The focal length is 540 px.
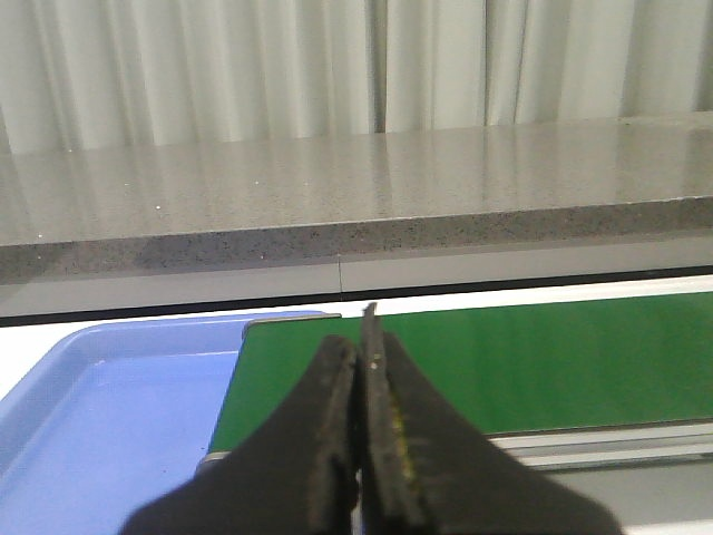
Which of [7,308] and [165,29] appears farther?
[165,29]

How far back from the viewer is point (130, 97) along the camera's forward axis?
48.13 inches

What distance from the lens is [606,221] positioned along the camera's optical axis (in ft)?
2.009

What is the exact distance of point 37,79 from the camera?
1149mm

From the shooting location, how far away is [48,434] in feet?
1.442

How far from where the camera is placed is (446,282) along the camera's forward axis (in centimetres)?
63.7

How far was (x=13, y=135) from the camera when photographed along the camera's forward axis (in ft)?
3.807

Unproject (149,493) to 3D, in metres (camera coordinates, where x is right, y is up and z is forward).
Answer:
(-0.140, -0.169, 0.371)

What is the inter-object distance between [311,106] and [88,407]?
89.5cm

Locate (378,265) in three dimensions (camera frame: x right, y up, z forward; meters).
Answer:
(0.024, -0.027, 0.628)

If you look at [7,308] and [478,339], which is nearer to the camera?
[478,339]

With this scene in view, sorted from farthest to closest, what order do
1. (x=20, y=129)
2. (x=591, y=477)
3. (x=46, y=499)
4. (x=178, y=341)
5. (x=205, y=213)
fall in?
(x=20, y=129) > (x=205, y=213) > (x=178, y=341) > (x=46, y=499) > (x=591, y=477)

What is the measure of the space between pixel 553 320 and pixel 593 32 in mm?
1012

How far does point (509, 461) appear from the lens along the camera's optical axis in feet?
0.222

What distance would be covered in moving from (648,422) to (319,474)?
303mm

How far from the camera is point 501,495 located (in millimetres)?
61

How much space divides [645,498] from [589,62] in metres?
1.118

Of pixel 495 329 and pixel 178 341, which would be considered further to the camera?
pixel 178 341

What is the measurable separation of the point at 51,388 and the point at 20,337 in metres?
0.154

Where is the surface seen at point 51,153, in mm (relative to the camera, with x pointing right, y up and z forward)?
(-672, 197, 1211)

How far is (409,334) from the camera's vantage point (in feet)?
1.367

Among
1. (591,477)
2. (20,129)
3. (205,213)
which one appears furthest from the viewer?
(20,129)

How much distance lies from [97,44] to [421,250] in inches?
36.79
